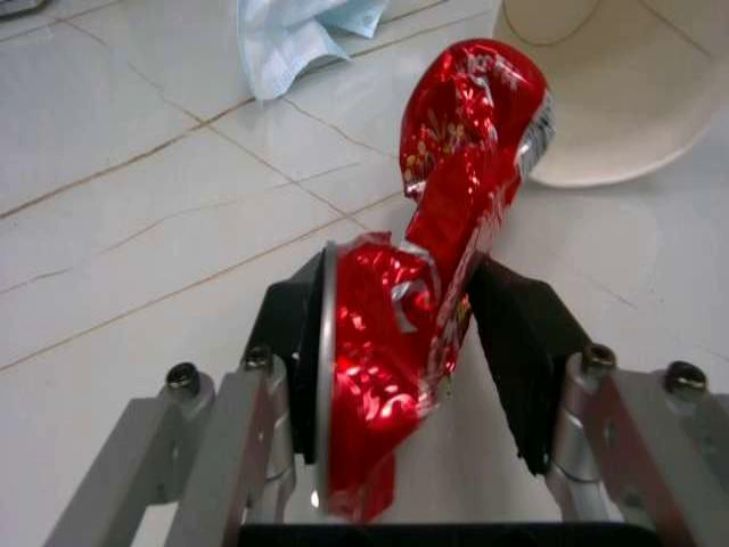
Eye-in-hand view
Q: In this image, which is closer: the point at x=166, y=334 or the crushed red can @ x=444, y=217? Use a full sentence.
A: Weighing the point at x=166, y=334 against the crushed red can @ x=444, y=217 for camera distance, the nearer is the crushed red can @ x=444, y=217.
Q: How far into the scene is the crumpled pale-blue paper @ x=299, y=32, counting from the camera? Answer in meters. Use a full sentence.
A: The crumpled pale-blue paper @ x=299, y=32 lies at roughly 0.265 m from the camera.
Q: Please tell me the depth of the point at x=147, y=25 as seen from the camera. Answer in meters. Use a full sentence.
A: The z-distance from the camera to the point at x=147, y=25 is 0.359 m.
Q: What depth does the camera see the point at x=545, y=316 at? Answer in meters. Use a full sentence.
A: The camera is separated from the point at x=545, y=316 by 0.099 m.
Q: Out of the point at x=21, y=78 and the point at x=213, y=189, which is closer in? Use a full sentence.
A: The nearer to the camera, of the point at x=21, y=78 and the point at x=213, y=189, is the point at x=213, y=189.
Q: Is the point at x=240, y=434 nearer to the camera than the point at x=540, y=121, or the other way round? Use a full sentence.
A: Weighing the point at x=540, y=121 against the point at x=240, y=434 for camera distance, the nearer is the point at x=240, y=434.
